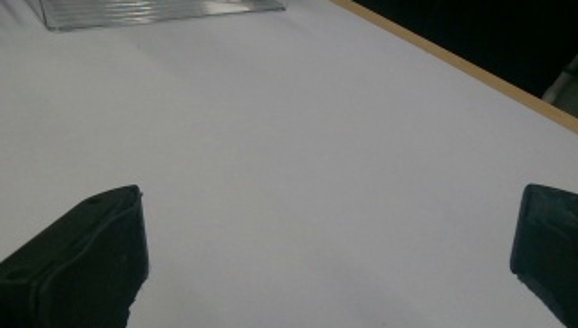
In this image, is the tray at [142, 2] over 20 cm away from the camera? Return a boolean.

True

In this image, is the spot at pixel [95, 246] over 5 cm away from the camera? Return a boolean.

True

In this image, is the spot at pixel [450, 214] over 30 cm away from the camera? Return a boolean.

False

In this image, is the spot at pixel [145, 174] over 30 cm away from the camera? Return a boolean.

False

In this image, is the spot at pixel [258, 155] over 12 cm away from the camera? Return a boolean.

True

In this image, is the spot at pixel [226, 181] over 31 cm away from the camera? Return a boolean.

False

